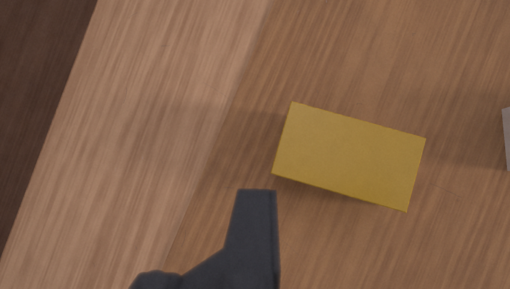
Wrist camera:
Operator: Should the jaws be shifted right to match up with pixel (171, 169)?
Robot: No
Operator: Checking alignment with pixel (62, 217): does the arm go left or right?
Robot: Left
Operator: How far in front of the end effector tip, along its axis, is the block at (348, 156) (metres)?
Robot: 0.105 metres
Operator: Please say distance from gripper finger tip until pixel (399, 76). (in metres)
Robot: 0.193 metres
